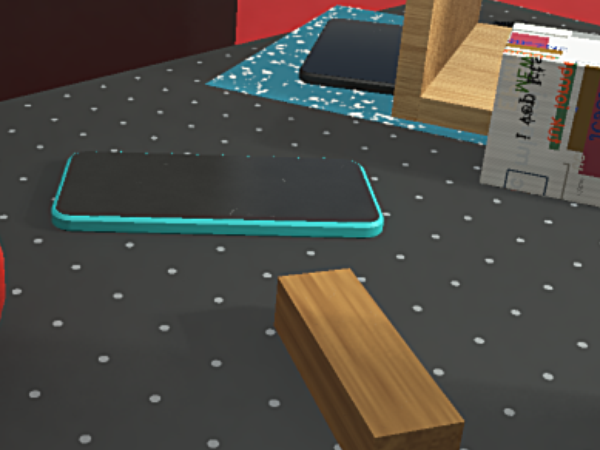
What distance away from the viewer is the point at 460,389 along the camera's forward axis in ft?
1.045

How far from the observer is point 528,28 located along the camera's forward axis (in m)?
0.481

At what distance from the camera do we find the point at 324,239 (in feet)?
1.327

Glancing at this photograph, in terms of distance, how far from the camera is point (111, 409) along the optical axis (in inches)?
11.50

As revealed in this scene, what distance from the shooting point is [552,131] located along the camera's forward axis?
447 mm

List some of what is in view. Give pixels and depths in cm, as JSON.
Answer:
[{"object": "phone", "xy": [355, 56], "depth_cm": 63.0}]

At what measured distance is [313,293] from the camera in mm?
323
